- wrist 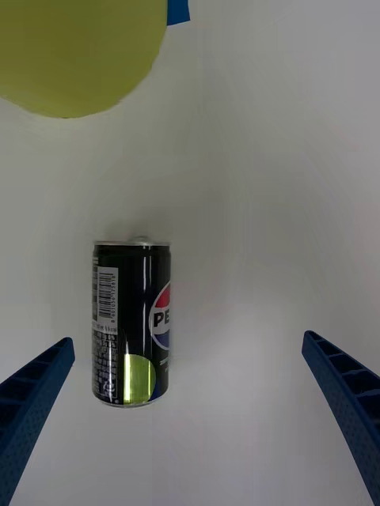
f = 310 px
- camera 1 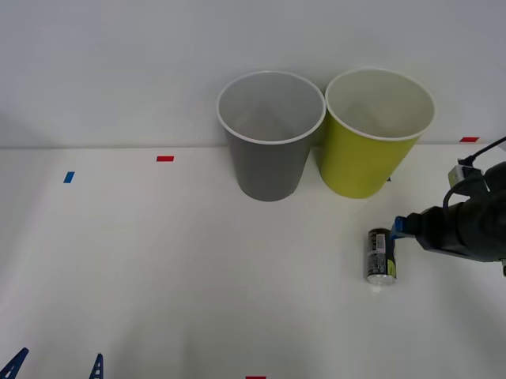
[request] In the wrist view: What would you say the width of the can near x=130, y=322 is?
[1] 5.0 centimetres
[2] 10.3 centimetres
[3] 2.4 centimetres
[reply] 1
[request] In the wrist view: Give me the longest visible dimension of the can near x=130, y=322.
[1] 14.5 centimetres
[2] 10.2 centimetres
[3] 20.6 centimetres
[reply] 2
